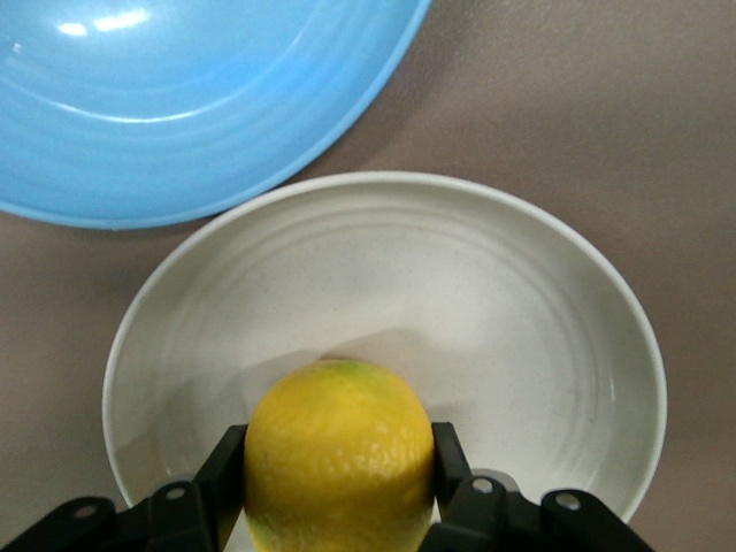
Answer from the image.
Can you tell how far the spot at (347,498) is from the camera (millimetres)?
Approx. 120 millimeters.
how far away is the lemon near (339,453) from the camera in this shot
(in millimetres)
Approx. 124 millimeters.
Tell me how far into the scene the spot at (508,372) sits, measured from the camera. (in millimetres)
Approx. 173 millimeters.
